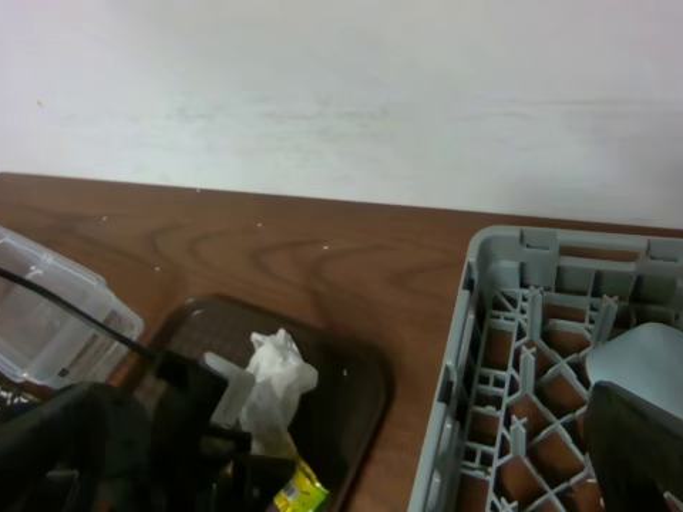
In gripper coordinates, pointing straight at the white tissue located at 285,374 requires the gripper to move down.
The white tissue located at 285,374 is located 34.5 cm from the end effector's fingertips.
